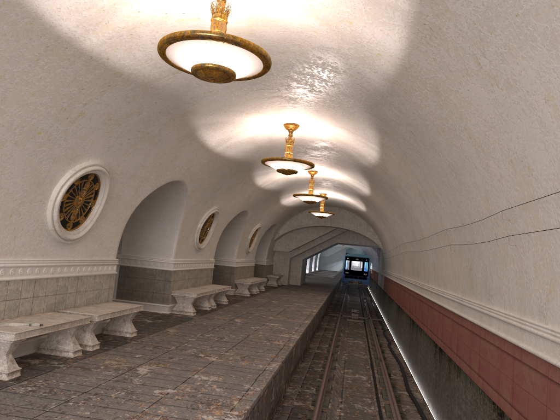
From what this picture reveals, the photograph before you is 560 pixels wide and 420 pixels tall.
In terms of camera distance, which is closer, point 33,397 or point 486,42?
point 486,42

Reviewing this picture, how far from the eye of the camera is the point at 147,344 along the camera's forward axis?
297 inches

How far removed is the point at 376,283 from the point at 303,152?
22.7 m

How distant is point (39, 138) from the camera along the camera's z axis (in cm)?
557

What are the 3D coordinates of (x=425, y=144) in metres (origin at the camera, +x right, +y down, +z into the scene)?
(1.81, -0.82, 6.05)

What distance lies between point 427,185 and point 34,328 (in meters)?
5.57

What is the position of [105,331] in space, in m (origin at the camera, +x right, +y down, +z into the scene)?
(-2.89, 2.01, 8.03)

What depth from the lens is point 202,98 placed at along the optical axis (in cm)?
722

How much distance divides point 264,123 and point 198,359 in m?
4.40

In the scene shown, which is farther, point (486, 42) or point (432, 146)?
point (432, 146)

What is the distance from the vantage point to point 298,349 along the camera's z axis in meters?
9.57

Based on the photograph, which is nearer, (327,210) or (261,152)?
(261,152)

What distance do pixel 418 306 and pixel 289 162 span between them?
4.87 metres

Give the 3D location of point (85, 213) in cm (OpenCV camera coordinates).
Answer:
(-295, 5, 736)

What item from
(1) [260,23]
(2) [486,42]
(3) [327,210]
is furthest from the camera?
(3) [327,210]

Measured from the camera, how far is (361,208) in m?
19.1

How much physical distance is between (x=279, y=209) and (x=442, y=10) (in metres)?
16.1

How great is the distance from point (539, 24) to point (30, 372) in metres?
5.85

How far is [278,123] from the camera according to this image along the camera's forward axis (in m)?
9.08

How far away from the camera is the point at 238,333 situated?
9226mm

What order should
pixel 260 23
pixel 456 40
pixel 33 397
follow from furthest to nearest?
pixel 260 23, pixel 33 397, pixel 456 40

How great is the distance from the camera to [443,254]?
26.1 ft

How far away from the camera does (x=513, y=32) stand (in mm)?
2902
